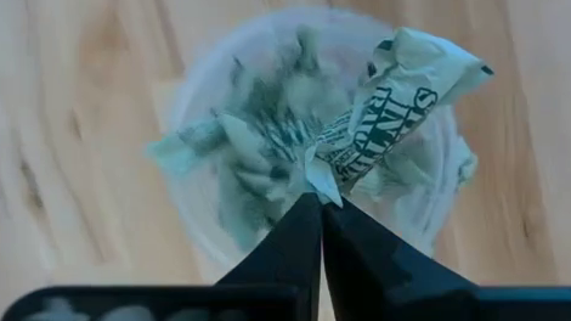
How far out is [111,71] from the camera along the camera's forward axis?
0.200m

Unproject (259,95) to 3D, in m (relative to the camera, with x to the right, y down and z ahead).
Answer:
(-0.009, -0.023, 0.140)

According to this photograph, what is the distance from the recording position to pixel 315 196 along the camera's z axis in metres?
0.102

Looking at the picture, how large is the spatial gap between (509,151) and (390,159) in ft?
0.252

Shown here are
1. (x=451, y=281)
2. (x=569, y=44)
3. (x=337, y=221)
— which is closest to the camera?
(x=451, y=281)

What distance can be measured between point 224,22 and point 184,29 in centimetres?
2.1

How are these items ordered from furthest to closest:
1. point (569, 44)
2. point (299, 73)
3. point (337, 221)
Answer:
1. point (569, 44)
2. point (299, 73)
3. point (337, 221)

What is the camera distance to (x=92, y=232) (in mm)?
215

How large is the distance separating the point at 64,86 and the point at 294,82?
137 millimetres

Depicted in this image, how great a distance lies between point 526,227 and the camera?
0.616 feet

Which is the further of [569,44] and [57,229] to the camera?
[57,229]

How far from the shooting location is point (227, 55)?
141mm

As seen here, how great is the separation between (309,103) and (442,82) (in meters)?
0.054

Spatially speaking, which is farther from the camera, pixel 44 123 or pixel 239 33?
pixel 44 123

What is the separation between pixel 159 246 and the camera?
0.694ft

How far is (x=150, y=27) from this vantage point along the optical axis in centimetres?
19.5

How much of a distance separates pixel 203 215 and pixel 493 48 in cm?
14.8

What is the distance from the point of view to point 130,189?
20.9 centimetres

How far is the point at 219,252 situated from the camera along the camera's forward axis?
0.149 m

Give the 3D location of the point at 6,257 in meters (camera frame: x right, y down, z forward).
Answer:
(-0.157, 0.054, 0.223)

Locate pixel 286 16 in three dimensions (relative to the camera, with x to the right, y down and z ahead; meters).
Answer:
(0.000, -0.050, 0.136)

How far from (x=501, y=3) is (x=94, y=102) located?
0.205 meters

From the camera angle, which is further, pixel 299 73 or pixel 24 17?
pixel 24 17
